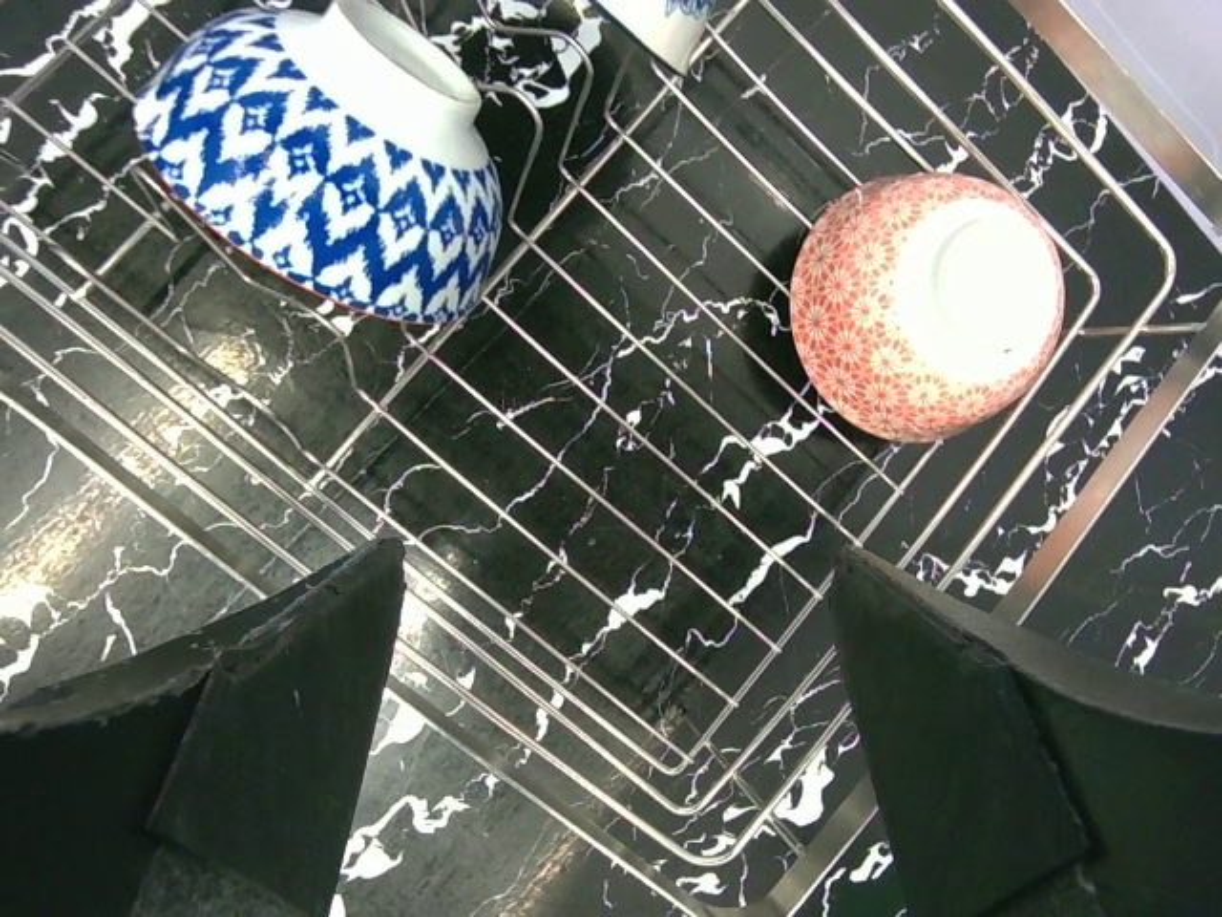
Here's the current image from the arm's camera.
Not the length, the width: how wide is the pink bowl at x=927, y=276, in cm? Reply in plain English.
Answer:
The span of the pink bowl at x=927, y=276 from edge to edge is 10.0 cm.
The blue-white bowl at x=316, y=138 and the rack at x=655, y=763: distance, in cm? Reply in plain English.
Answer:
Straight-line distance, the blue-white bowl at x=316, y=138 to the rack at x=655, y=763: 28.3 cm.
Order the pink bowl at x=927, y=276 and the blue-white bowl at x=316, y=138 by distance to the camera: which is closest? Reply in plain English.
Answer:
Comparing the pink bowl at x=927, y=276 and the blue-white bowl at x=316, y=138, the smaller distance from the camera belongs to the blue-white bowl.
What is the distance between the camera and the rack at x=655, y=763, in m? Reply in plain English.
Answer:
The distance between the lens and the rack at x=655, y=763 is 0.341 m.
